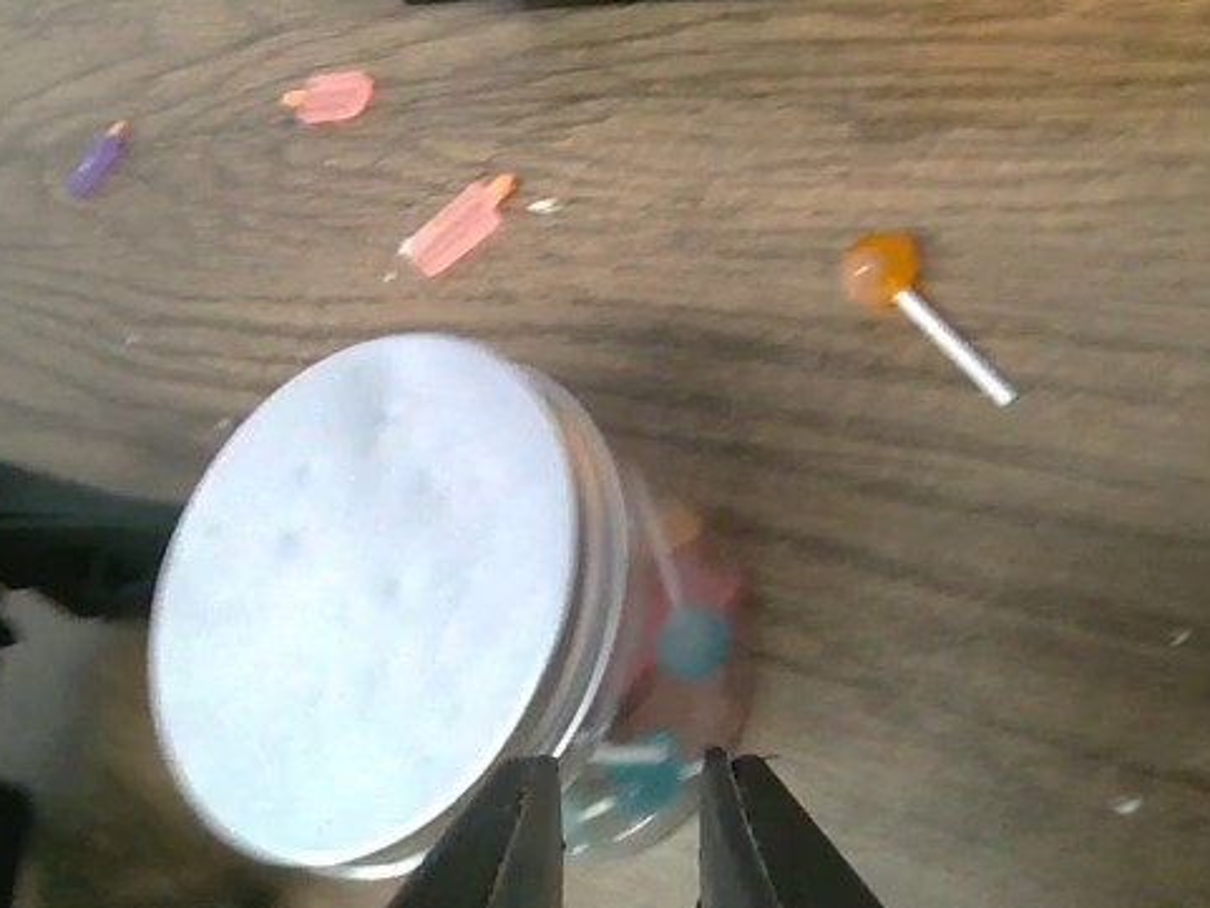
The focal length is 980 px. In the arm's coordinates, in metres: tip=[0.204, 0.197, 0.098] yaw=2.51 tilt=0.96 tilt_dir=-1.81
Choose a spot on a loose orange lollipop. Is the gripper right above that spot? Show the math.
Loose orange lollipop: at (911, 300)
Spot straight below the gripper: (876, 853)
Gap right in the image ≈ 0.020 m
Gap up in the image ≈ 0.100 m
Image right, in the arm's axes = (cos(yaw), sin(yaw)) = (cos(2.51), sin(2.51)) = (-0.807, 0.590)
Image up, in the arm's axes = (-sin(yaw), cos(yaw)) = (-0.590, -0.807)
Move = gap right × image right + gap up × image up = 0.020 × (-0.807, 0.590) + 0.100 × (-0.590, -0.807) = (-0.075, -0.069) m
New position = tip + move = (0.204, 0.197) + (-0.075, -0.069) = (0.129, 0.128) m
Length of the move = √((-0.075)² + (-0.069)²) = 0.102 m
Lined up (within 0.02 m)? 0.102 ≥ 0.02, so no
